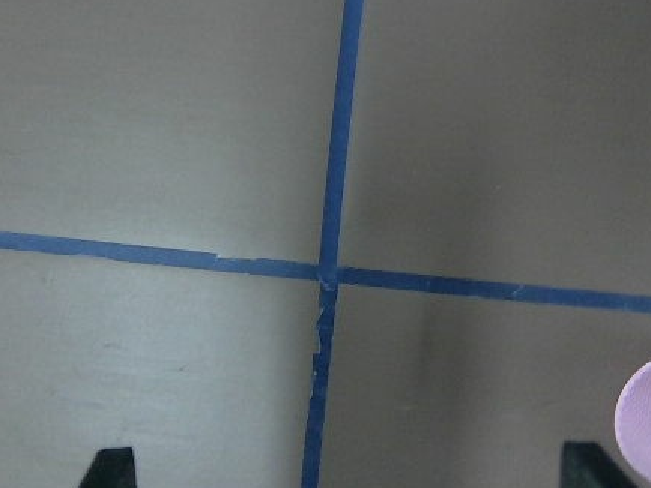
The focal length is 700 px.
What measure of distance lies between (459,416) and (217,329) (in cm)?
14.6

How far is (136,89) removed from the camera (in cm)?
37.5

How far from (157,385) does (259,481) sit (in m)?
0.082

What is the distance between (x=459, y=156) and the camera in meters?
0.384

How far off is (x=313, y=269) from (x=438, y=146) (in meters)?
0.097

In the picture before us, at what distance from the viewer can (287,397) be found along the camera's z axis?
402 mm

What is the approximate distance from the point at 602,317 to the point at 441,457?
0.120m

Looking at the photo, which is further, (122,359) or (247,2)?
(122,359)

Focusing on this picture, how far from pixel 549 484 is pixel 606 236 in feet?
0.478

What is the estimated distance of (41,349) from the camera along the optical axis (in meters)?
0.395

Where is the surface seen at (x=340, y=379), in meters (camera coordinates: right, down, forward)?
(0.008, 0.077, 0.401)

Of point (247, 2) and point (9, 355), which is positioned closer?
point (247, 2)

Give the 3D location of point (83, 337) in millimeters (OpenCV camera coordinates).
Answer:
(-138, 53, 395)

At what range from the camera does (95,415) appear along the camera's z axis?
0.402 metres

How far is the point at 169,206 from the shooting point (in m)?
0.385

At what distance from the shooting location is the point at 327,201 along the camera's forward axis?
15.21 inches

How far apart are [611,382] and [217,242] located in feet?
0.770

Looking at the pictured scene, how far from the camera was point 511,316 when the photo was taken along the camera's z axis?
0.398 m

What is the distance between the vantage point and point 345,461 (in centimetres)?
40.9

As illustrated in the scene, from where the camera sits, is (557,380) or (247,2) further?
(557,380)

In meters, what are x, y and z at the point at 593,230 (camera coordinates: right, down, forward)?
(0.147, -0.008, 0.391)
